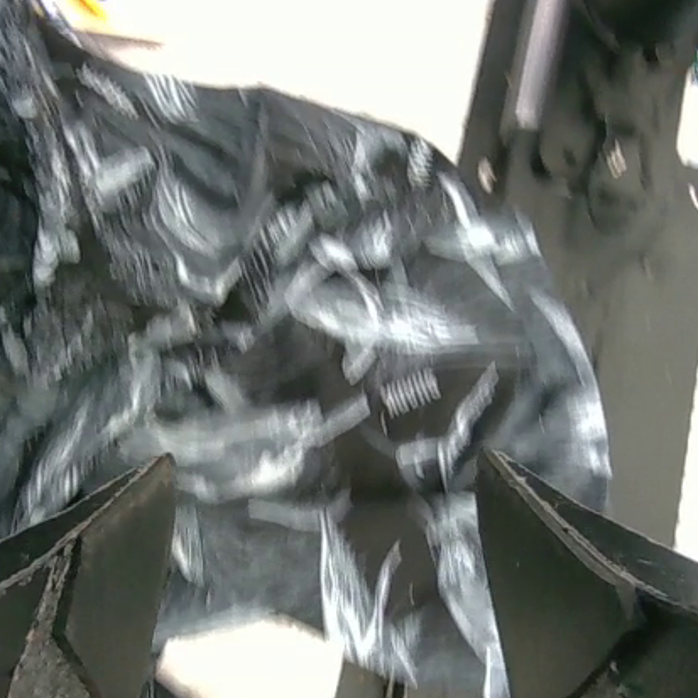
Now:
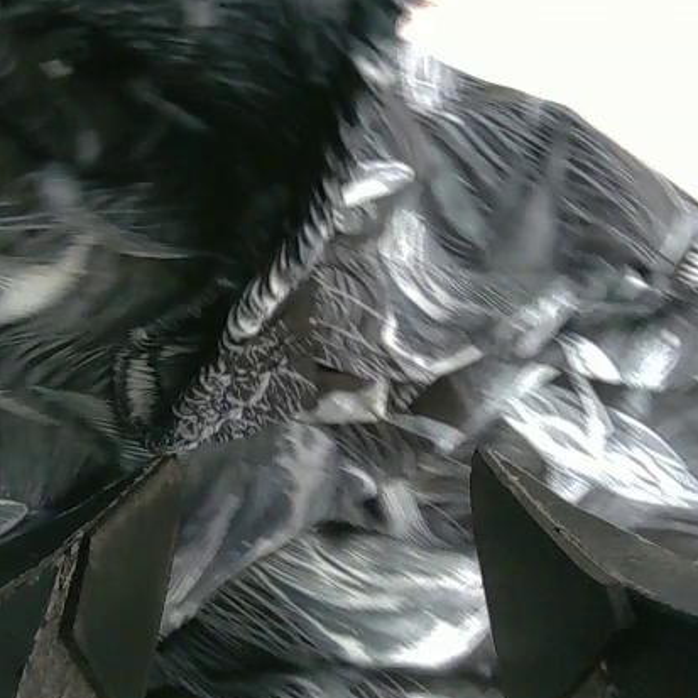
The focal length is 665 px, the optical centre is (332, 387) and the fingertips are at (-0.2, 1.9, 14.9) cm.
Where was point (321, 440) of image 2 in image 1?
[148, 353]
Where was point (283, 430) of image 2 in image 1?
[121, 353]
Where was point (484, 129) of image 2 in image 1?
[217, 119]
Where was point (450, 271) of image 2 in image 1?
[215, 218]
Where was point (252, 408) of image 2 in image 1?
[89, 340]
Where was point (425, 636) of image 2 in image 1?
[252, 468]
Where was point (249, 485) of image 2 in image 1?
[101, 395]
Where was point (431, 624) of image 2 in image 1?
[251, 458]
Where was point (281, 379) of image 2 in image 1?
[103, 318]
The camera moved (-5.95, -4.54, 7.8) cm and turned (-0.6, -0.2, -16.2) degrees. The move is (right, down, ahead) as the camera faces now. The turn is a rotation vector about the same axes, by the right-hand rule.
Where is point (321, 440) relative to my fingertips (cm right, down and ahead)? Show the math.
Same point in image 1: (148, 353)
Lens distortion: small
Without the rotation = (148, 353) rotated by (0.6, 0.2, 16.2) degrees = (168, 296)
Disparity in x = 168 - 321 = -153 px
Pixels from centre = 168 - 332 = -164 px
Depth = (focal length * move right - pixels from centre * move ahead) / disparity = (665 * (-5.95) - (-164) * 7.8) / (-153) = (-3956.75 - (-1279.2)) / (-153) = -2677.55 / (-153) = 17.5 cm
Right of the camera = (x - centre x) * depth / focal length = (321 - 332) * 17.5 / 665 = -0.3 cm
Down from the camera = (y - centre y) * depth / focal length = (440 - 387) * 17.5 / 665 = 1.4 cm
From the fingertips = (right, down, depth) - fingertips = (-0.3, 1.4, 17.5) - (-0.2, 1.9, 14.9) = (-0.1, -0.5, 2.6) cm
Would the fingertips close on that exact spot? no
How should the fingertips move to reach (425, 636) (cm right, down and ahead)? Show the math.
Same point in image 1: (252, 468)
Lens distortion: small
Without the rotation = (252, 468) rotated by (0.6, 0.2, 16.2) degrees = (236, 436)
Disparity in y = 436 - 636 = -200 px
Pixels from centre = 436 - 387 = 49 px
Depth = (focal length * move down - pixels from centre * move ahead) / disparity = (665 * (-4.54) - 49 * 7.8) / (-200) = (-3019.1 - 382.2) / (-200) = -3401.3 / (-200) = 17.0 cm
Right of the camera = (x - centre x) * depth / focal length = (425 - 332) * 17.0 / 665 = 2.4 cm
Down from the camera = (y - centre y) * depth / focal length = (636 - 387) * 17.0 / 665 = 6.4 cm
From the fingertips = (right, down, depth) - fingertips = (2.4, 6.4, 17.0) - (-0.2, 1.9, 14.9) = (2.6, 4.5, 2.1) cm
Would the fingertips close on that exact spot? no
